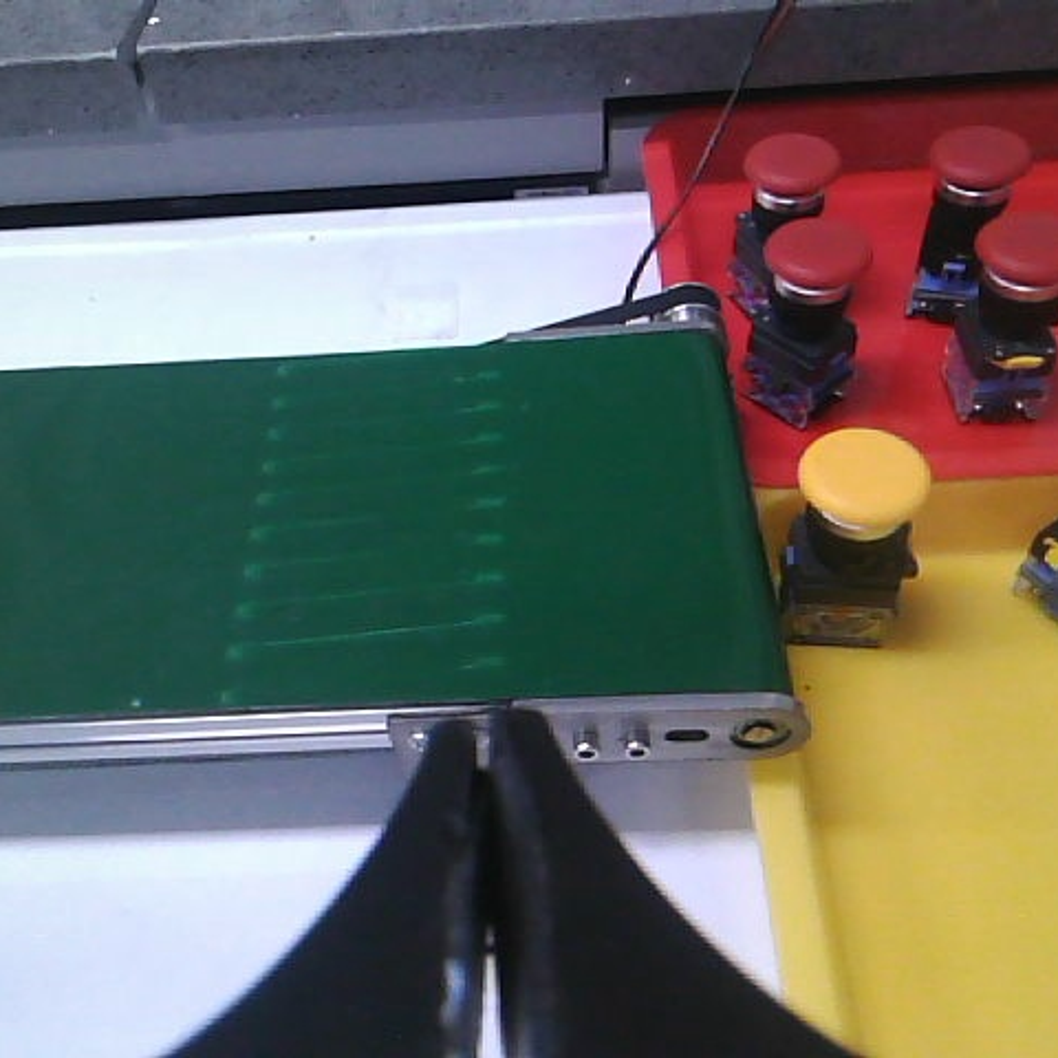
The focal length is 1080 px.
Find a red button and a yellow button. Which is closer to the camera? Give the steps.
Red button: pixel (790, 164), depth ≈ 43.3 cm
Yellow button: pixel (865, 474), depth ≈ 32.4 cm
Depths: 32.4 < 43.3
Answer: yellow button
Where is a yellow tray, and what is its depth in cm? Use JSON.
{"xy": [977, 832], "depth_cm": 32.7}
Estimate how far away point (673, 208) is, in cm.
49.4
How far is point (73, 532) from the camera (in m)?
0.35
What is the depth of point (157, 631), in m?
0.32
